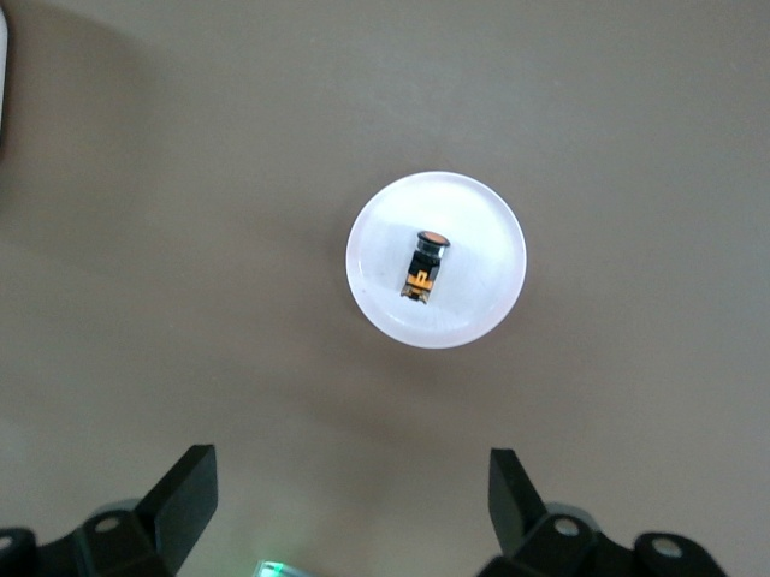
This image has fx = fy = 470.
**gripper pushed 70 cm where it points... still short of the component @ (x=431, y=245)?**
no

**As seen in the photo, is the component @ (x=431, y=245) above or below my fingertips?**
above

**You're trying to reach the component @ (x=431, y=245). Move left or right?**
right

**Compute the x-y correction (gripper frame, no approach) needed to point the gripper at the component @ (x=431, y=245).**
right by 5.6 cm, up by 6.9 cm

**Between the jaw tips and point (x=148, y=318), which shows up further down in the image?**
the jaw tips

